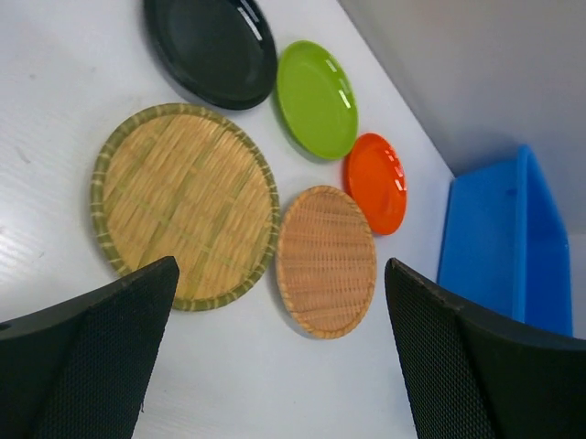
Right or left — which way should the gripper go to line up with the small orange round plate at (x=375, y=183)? right
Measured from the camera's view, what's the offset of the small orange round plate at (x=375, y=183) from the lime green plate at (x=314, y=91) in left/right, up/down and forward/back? right 9.5cm, down 10.8cm, forward 7.7cm
